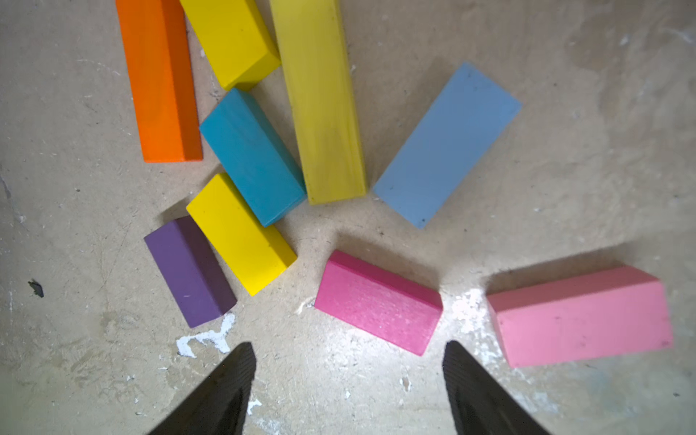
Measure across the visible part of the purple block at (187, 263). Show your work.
True size ≈ 6.0 cm
Endpoints: (167, 223), (216, 318)
Apparent size = √((216 - 167)² + (318 - 223)²) = 107 px
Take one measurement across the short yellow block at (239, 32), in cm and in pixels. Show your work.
True size ≈ 3.2 cm
Endpoints: (203, 50), (264, 21)
Apparent size = √((264 - 203)² + (50 - 21)²) = 68 px
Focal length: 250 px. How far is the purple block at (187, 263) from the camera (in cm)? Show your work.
Distance from the camera = focal length · true size / apparent size = 250 · 6.0 / 107 = 14.0 cm
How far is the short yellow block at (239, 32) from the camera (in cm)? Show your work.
Distance from the camera = focal length · true size / apparent size = 250 · 3.2 / 68 = 11.8 cm
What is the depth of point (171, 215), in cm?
16.0
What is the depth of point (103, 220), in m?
0.174
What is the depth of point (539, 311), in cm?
10.6
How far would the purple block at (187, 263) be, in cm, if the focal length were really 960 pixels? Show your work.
Distance from the camera = focal length · true size / apparent size = 960 · 6.0 / 107 = 53.8 cm
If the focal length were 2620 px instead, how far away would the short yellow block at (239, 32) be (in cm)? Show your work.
Distance from the camera = focal length · true size / apparent size = 2620 · 3.2 / 68 = 123.3 cm
